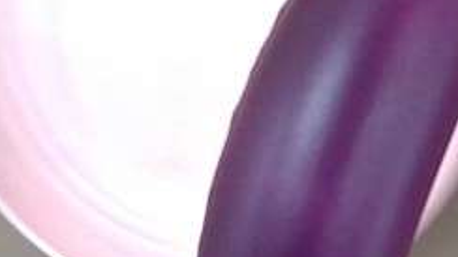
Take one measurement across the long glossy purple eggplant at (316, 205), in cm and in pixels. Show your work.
Real size ≈ 3.7 cm
Opposite edges: (217, 176), (413, 234)
Apparent size = √((413 − 217)² + (234 − 176)²) = 204 px
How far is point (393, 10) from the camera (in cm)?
12.0
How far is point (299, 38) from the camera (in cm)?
12.5
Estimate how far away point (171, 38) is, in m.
0.26
